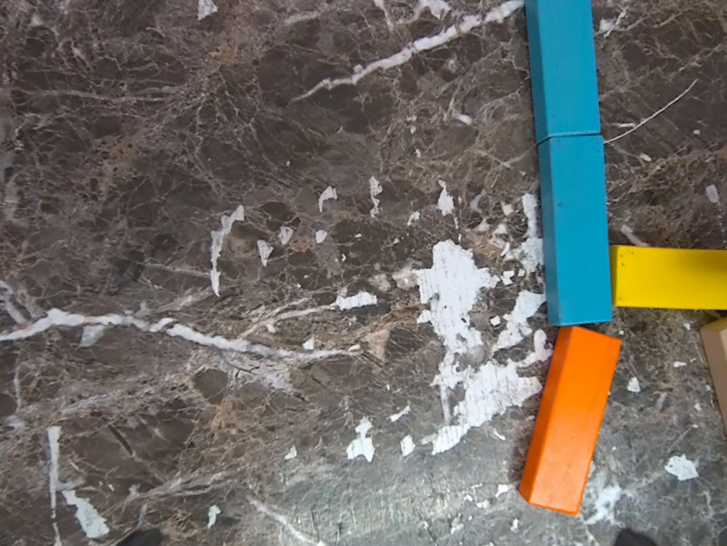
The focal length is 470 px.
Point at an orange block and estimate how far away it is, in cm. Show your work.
Position in the image: (585, 359)
Edges: (546, 508), (592, 331)
Size in pixels = √((592 - 546)² + (508 - 331)²) = 183 px
Physical size ≈ 9.0 cm
Depth = focal length · physical size / size in pixels = 470 · 9.0 / 183 = 23.1 cm
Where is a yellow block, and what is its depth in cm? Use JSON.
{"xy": [659, 278], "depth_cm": 24.6}
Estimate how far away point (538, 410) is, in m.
0.255
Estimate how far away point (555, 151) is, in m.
0.238
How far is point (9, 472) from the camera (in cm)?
22.2
